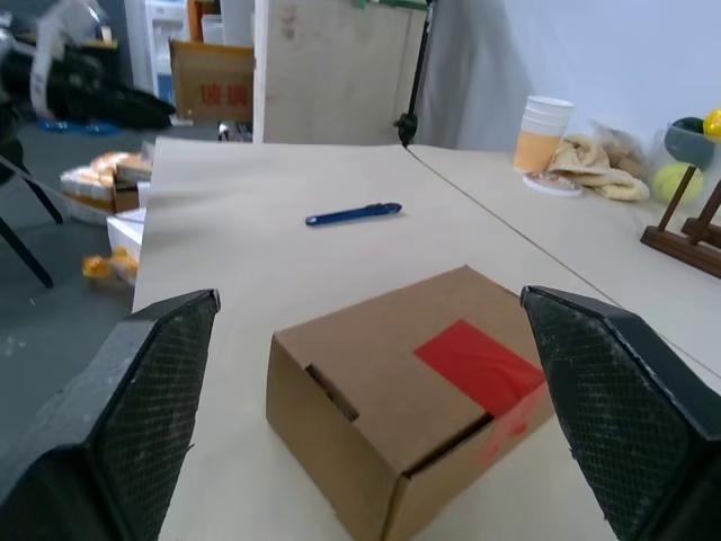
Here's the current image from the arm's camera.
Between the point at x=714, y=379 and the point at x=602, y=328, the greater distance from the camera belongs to the point at x=714, y=379.
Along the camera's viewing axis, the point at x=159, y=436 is 70 mm out.
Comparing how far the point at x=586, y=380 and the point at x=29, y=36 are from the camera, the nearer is the point at x=586, y=380.
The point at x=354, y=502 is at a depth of 185 mm.
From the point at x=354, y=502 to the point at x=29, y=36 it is 426 mm.
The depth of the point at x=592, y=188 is 711 mm.
